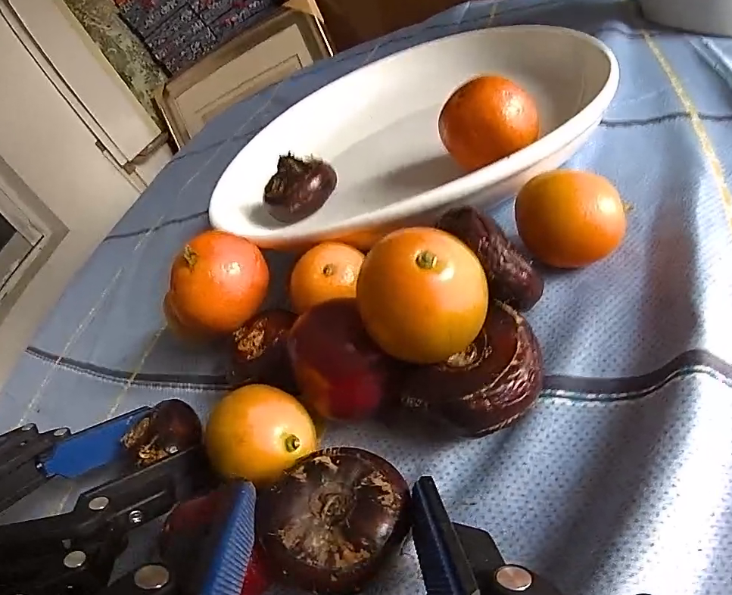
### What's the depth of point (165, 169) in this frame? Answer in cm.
60.8 cm

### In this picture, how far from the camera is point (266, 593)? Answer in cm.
12.2 cm

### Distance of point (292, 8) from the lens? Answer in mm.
1063 mm

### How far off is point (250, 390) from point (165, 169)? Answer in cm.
56.9 cm

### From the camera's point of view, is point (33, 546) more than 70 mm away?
Yes

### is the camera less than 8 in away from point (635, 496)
Yes

